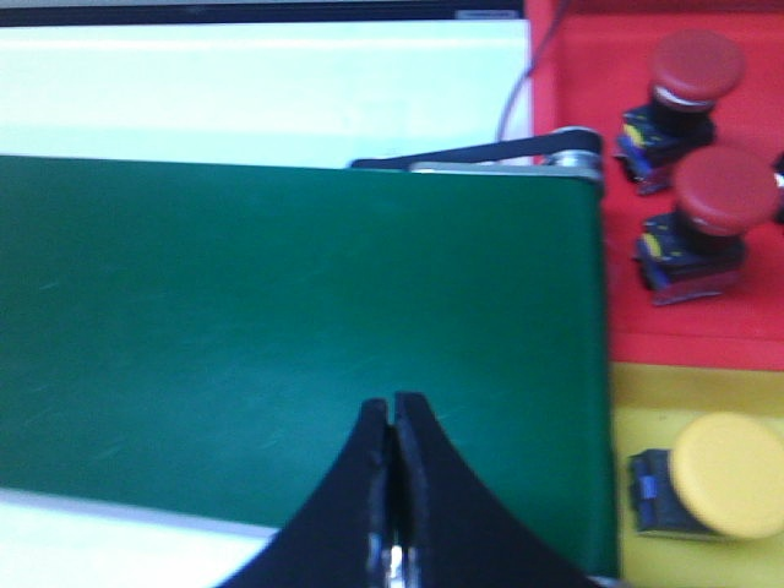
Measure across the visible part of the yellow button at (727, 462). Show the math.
Physical size ≈ 3.6 cm
Endpoints: (727, 413), (727, 534)
Apparent size = 534 - 413 = 121 px
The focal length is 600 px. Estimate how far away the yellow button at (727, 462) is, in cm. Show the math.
Distance = focal length · physical size / apparent size = 600 · 3.6 / 121 = 17.9 cm
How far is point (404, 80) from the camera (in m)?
0.378
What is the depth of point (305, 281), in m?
0.238
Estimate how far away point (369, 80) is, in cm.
38.1
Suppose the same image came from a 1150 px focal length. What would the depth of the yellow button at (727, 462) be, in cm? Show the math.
Distance = focal length · physical size / apparent size = 1150 · 3.6 / 121 = 34.2 cm
